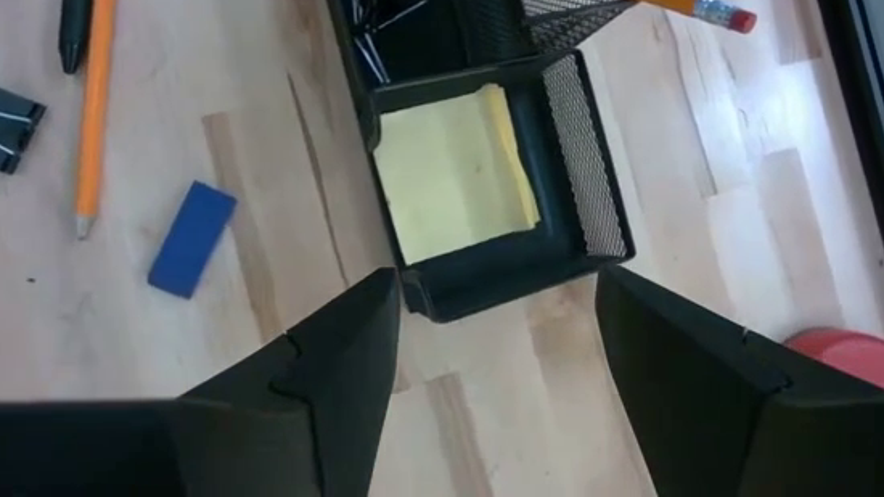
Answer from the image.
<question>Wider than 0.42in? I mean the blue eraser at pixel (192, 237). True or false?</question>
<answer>True.</answer>
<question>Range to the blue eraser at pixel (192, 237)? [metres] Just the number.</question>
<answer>0.233</answer>
